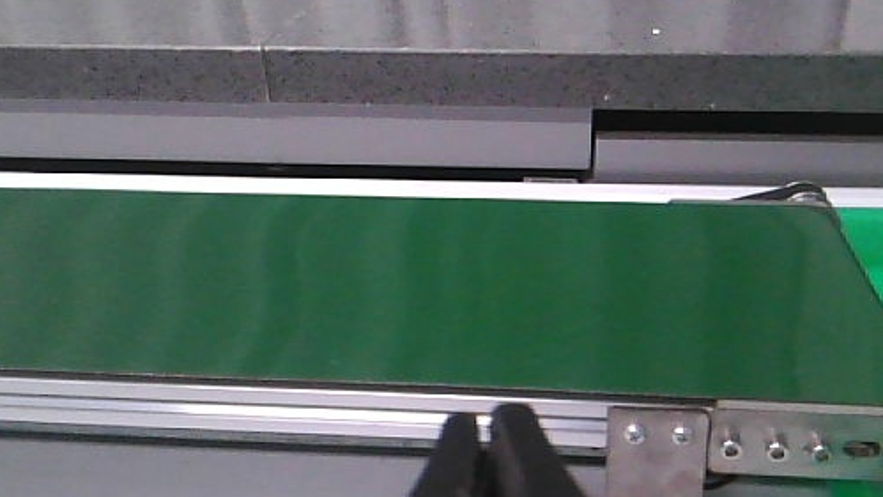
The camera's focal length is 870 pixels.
Q: Would shoving the metal bracket at pixel (657, 444) leftward bring it closer to the middle of the picture?
A: Yes
Q: If the hand sits mid-frame, which side of it, right or left, has more room to spare because of the metal bracket at pixel (657, 444)?
A: Left
